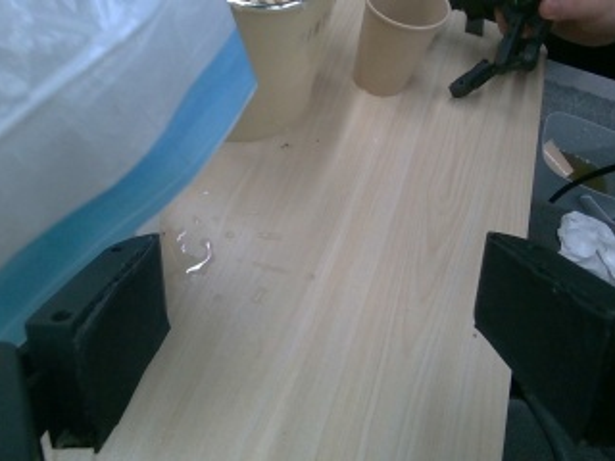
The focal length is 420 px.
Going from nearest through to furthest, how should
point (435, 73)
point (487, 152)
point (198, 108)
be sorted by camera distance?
point (198, 108) → point (487, 152) → point (435, 73)

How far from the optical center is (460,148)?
15.30 inches

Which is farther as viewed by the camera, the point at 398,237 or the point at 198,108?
the point at 398,237

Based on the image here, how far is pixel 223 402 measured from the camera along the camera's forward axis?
25.2cm

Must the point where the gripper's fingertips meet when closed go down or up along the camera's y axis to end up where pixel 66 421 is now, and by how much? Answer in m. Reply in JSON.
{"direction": "down", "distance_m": 0.021}

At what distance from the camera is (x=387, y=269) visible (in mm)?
315

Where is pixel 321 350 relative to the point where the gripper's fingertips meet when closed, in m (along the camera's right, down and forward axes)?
(0.007, 0.072, 0.163)

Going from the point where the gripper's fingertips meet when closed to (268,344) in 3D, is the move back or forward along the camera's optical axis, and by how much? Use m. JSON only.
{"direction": "forward", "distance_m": 0.160}

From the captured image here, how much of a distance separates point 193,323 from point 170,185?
0.559 feet

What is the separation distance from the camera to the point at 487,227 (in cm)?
34.9

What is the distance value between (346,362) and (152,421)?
0.125m

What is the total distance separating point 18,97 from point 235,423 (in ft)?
0.719

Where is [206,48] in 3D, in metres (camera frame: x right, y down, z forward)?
(-0.029, -0.052, 0.117)

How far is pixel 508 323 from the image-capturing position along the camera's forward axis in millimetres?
91

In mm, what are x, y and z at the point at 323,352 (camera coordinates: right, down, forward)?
(10, 81, 277)

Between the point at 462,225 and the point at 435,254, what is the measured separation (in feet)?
0.129

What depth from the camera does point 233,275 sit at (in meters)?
0.293

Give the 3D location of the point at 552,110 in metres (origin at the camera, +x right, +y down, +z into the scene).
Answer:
(0.817, -0.402, 1.440)

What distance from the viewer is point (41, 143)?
87 millimetres

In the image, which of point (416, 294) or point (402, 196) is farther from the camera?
point (402, 196)

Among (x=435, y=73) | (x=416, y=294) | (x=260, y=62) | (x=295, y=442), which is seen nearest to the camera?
(x=295, y=442)

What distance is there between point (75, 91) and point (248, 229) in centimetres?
22.7

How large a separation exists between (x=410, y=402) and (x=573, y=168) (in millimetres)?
866

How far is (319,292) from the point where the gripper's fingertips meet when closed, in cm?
18.7

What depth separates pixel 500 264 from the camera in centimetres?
9.3

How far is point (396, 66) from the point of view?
0.373m

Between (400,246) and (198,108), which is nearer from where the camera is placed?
(198,108)
